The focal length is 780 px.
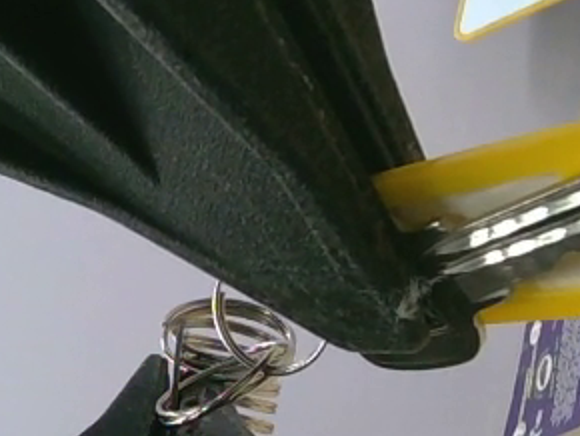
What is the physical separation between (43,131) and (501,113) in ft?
2.503

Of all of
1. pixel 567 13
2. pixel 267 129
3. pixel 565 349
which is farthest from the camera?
pixel 567 13

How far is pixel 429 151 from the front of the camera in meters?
0.801

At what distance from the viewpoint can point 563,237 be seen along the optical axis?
7.9 centimetres

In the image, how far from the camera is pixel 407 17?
837 mm

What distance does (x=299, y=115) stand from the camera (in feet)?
0.256

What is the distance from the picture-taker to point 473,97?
0.816 m

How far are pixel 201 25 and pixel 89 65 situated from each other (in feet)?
0.067

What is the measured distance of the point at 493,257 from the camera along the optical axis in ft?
0.276

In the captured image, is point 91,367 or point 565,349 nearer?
point 565,349

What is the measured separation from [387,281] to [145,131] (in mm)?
32

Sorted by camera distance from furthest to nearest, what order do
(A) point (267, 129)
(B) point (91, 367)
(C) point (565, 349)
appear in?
(B) point (91, 367), (C) point (565, 349), (A) point (267, 129)

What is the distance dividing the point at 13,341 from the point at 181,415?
0.651m

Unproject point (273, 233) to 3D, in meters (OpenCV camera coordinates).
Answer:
(-0.002, 0.002, 0.089)

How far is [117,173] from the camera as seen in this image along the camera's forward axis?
0.094 meters

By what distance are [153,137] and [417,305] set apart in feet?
0.115

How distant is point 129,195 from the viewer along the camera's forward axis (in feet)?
0.316

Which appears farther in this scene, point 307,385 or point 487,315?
point 307,385

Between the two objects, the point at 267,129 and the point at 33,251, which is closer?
the point at 267,129

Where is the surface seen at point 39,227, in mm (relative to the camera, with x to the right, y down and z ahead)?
(-243, 9, 735)

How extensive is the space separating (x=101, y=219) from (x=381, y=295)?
68.5 cm

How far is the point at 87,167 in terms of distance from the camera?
0.319 feet

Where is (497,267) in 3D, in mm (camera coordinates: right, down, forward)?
(22, 5, 84)
